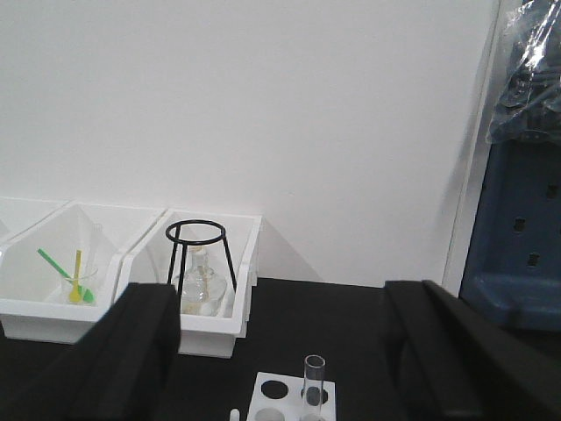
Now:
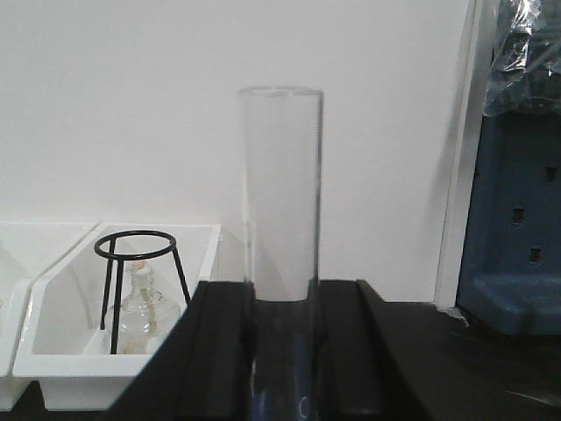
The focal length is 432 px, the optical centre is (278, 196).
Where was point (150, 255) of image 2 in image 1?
[206, 242]
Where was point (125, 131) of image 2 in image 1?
[190, 138]
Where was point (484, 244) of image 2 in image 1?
[486, 247]
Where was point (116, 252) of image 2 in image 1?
[180, 237]
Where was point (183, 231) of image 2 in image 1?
[231, 220]
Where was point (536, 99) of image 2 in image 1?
[532, 132]
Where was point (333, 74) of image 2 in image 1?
[362, 98]
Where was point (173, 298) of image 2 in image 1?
[222, 274]
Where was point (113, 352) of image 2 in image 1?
[177, 311]
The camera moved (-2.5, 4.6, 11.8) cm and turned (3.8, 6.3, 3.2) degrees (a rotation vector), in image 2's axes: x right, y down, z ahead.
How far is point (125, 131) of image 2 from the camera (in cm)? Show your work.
Match in image 1: (190, 138)
Lens distortion: small
Corrected for the turn = (190, 138) rotated by (-3.8, -6.3, -3.2) degrees = (138, 172)
Disparity in y = 172 - 131 = 41 px
Pixels from centre = 172 - 196 = -24 px
Depth = (focal length * move down - pixels from centre * move ahead) / disparity = (432 * 4.6 - (-24) * 11.8) / 41 = (1987.2 - (-283.2)) / 41 = 2270.4 / 41 = 55.4 cm
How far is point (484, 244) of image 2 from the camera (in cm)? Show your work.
Match in image 1: (486, 247)
Lens distortion: small
Corrected for the turn = (486, 247) rotated by (-3.8, -6.3, -3.2) degrees = (435, 263)
Disparity in x = 435 - 484 = -49 px
Pixels from centre = 435 - 278 = 157 px
Depth = (focal length * move right - pixels from centre * move ahead) / disparity = (432 * (-2.5) - 157 * 11.8) / (-49) = (-1080 - 1852.6) / (-49) = -2932.6 / (-49) = 59.8 cm
